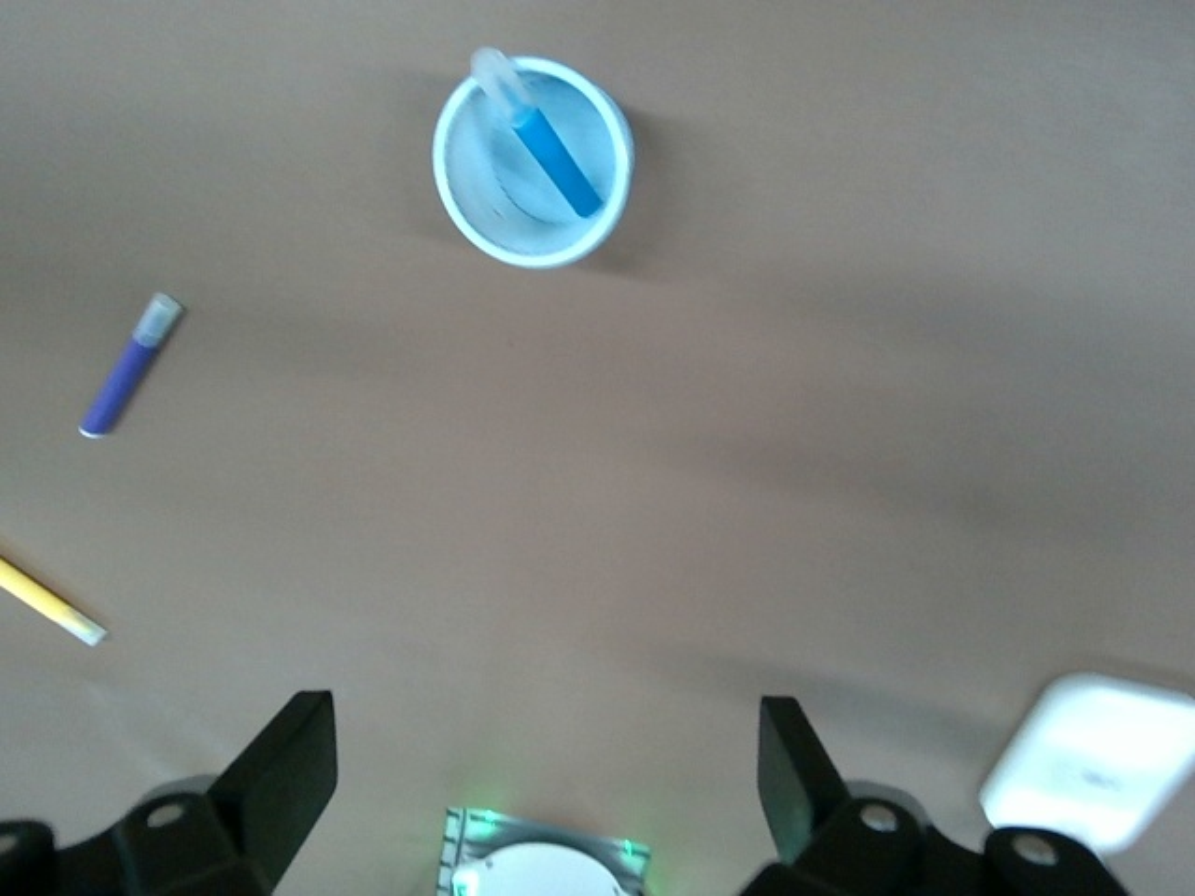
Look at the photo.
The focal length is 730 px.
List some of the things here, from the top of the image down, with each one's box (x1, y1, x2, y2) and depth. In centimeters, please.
- blue marker: [472, 49, 603, 218]; 30.4 cm
- light blue cup: [433, 56, 633, 269]; 39.8 cm
- blue marker: [78, 293, 183, 439]; 47.1 cm
- yellow marker: [0, 558, 108, 646]; 59.1 cm
- white device: [980, 674, 1195, 853]; 55.8 cm

